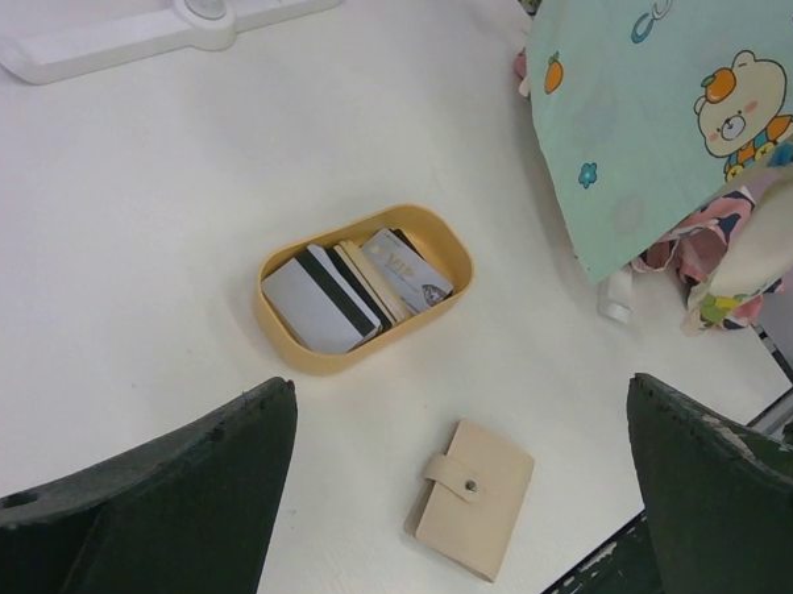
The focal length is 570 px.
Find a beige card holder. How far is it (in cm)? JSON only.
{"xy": [464, 514], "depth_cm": 42.2}
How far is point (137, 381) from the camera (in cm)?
38.8
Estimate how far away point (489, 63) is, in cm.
75.3
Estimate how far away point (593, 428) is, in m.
0.539
